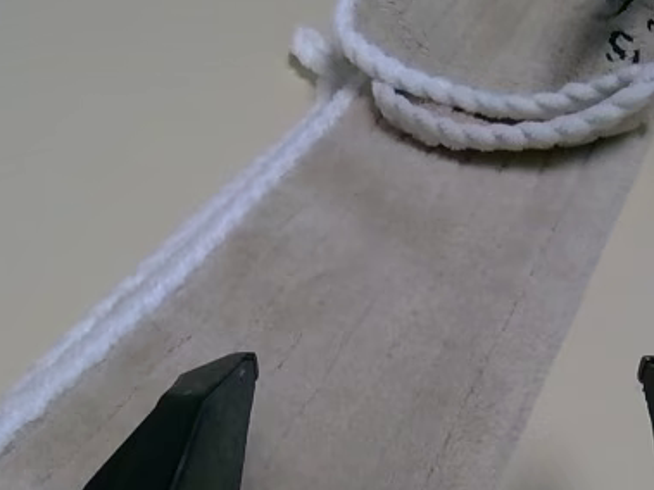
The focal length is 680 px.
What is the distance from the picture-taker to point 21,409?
0.194 meters

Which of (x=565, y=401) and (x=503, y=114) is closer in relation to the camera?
(x=565, y=401)

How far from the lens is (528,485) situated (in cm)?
16.4

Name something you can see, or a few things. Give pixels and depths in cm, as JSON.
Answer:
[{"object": "small printed label", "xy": [630, 38], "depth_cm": 26.2}]

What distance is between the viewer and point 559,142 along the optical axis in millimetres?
243

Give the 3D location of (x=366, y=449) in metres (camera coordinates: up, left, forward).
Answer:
(-0.053, -0.010, 0.174)

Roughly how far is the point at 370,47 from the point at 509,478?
173 mm

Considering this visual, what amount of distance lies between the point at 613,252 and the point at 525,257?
0.098 ft

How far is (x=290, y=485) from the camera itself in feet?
0.552

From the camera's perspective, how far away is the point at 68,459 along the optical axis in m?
0.180

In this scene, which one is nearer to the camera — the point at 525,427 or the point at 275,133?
the point at 525,427

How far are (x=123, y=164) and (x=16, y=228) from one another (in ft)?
0.150

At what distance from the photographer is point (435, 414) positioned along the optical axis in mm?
179

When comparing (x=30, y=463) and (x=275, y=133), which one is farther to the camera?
(x=275, y=133)

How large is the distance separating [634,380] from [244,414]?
0.121 metres

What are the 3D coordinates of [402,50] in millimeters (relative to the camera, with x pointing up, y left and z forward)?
(77, -31, 279)

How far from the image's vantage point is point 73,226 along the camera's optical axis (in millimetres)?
250

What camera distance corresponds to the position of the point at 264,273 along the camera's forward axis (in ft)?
0.725
